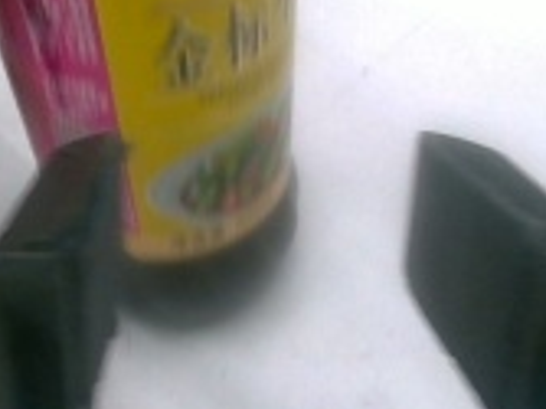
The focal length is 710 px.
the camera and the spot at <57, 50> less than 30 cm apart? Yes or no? yes
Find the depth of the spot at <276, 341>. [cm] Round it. around 18 cm
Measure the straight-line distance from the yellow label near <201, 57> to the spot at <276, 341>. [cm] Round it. around 9 cm
